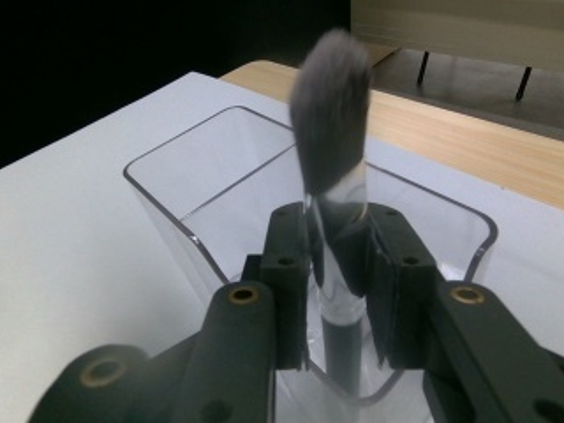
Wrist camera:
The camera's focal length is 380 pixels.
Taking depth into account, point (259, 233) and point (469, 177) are 16.4 cm apart.
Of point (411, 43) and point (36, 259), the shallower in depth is point (36, 259).
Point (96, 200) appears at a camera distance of 32.1 cm.
